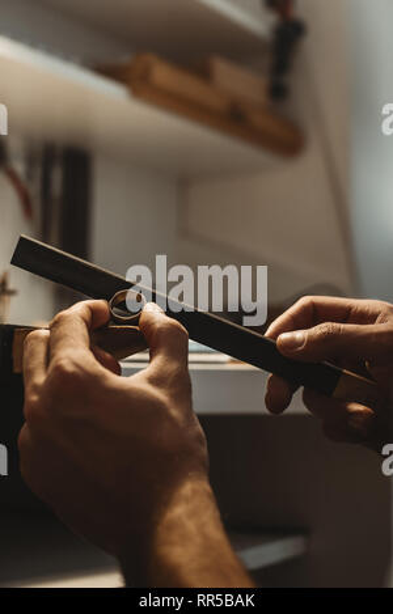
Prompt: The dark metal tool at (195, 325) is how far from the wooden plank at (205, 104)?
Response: Looks like 2.7 ft.

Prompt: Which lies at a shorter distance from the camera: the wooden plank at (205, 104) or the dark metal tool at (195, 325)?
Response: The dark metal tool, I think.

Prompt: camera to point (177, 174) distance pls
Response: Approximately 5.7 ft.

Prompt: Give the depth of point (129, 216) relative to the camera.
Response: 5.3 ft.

